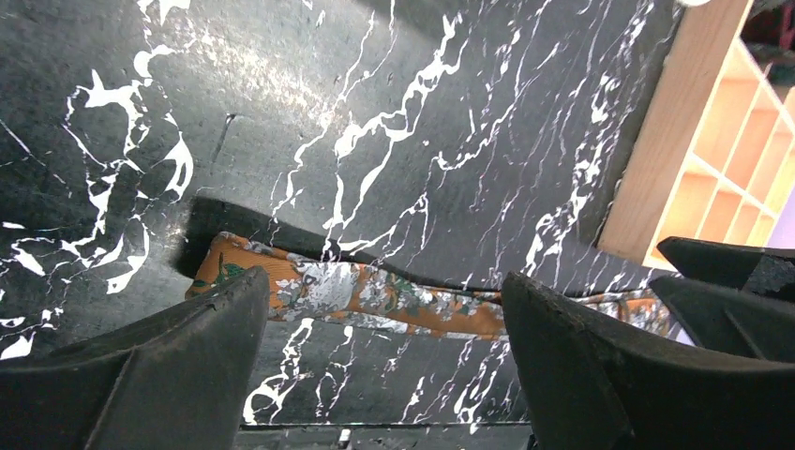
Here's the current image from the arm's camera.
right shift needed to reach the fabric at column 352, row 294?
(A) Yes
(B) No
(B)
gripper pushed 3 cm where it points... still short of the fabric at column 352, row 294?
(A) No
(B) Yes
(B)
